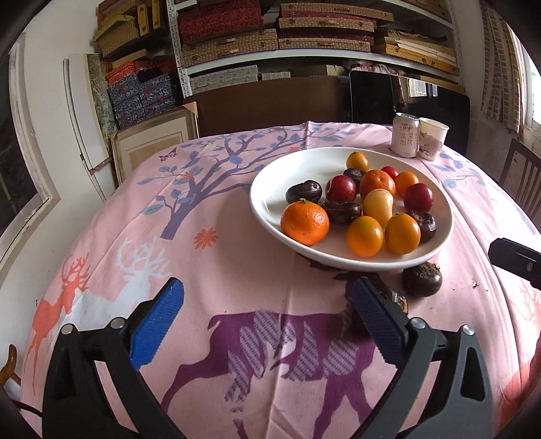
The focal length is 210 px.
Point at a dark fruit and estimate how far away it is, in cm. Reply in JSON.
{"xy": [310, 191], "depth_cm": 22.0}
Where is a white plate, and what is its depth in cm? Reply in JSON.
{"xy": [320, 165], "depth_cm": 32.3}
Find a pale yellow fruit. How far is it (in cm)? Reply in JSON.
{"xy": [378, 202], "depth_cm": 18.5}
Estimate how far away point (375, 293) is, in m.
0.088
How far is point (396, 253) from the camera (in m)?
0.166
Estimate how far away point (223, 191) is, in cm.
31.4
